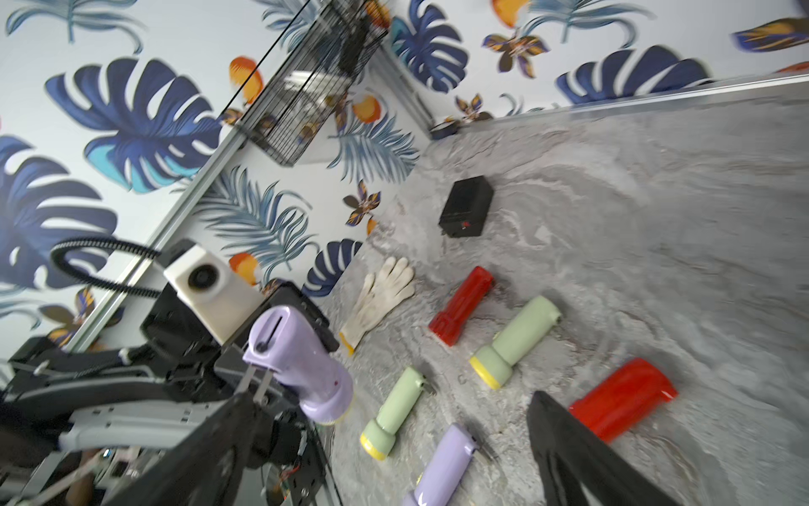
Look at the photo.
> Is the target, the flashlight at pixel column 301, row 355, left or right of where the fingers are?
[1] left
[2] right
1
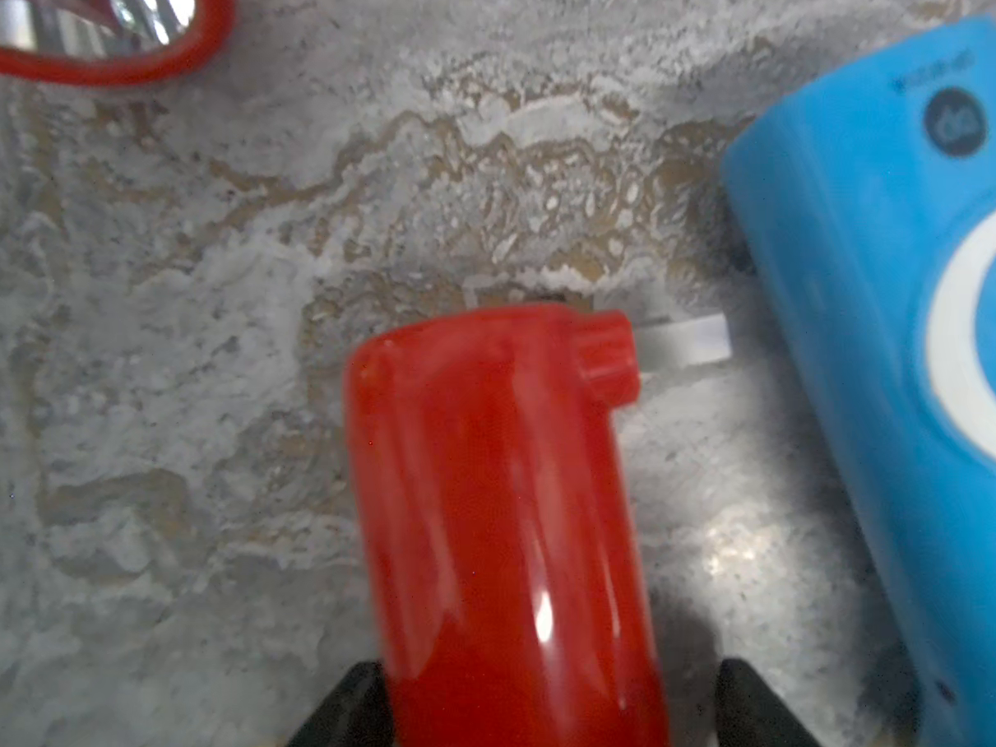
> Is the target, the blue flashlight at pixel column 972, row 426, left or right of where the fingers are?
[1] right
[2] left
1
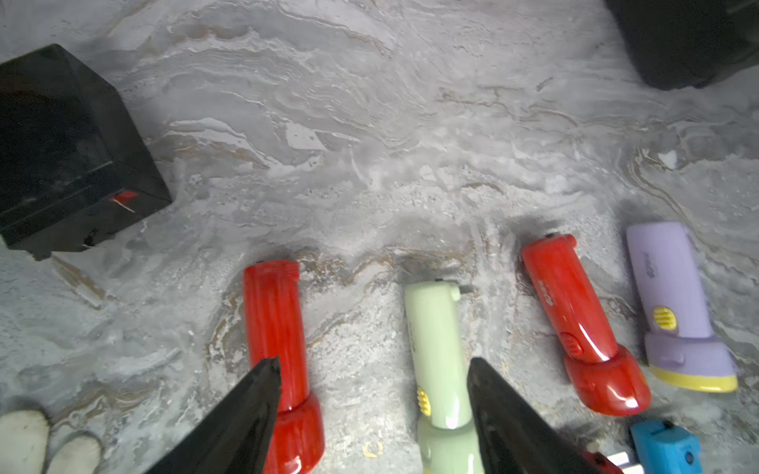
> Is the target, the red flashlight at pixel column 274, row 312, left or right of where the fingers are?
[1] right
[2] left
2
